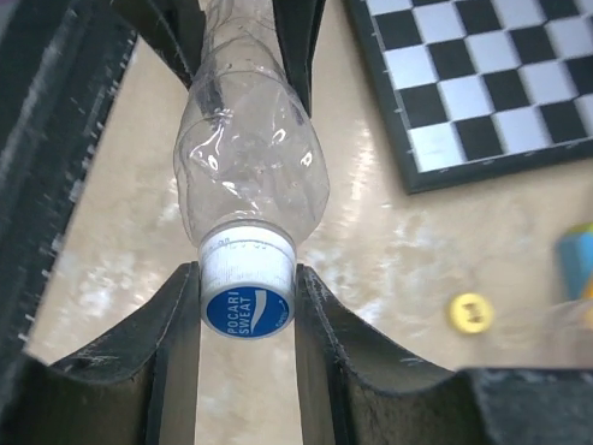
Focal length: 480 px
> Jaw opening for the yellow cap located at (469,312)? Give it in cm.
3.3 centimetres
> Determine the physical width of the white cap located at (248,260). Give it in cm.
2.8 centimetres
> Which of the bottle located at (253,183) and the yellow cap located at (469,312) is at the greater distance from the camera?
the yellow cap
